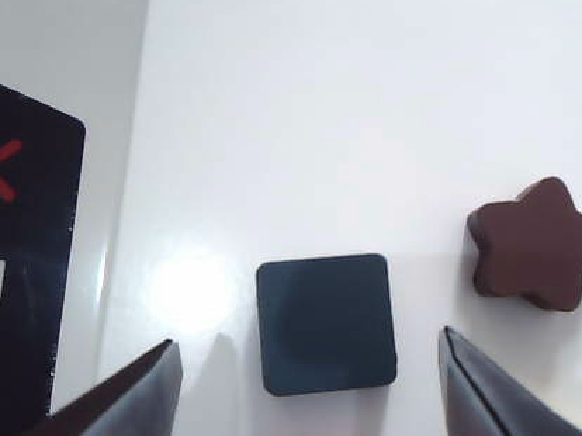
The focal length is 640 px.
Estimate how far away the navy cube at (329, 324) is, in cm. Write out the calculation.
Real size ≈ 3.1 cm
Endpoints: (260, 330), (391, 319)
Size in the image = √((391 − 260)² + (330 − 319)²) = 131 px
Depth = focal length × real size / size in the image = 640 × 3.1 / 131 = 15.1 cm
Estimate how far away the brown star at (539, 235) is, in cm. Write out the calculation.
Real size ≈ 3.1 cm
Endpoints: (539, 182), (539, 307)
Size in the image = 307 − 182 = 125 px
Depth = focal length × real size / size in the image = 640 × 3.1 / 125 = 15.9 cm
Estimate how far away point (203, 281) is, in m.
0.167
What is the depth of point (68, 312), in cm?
20.7
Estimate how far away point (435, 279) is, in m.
0.166
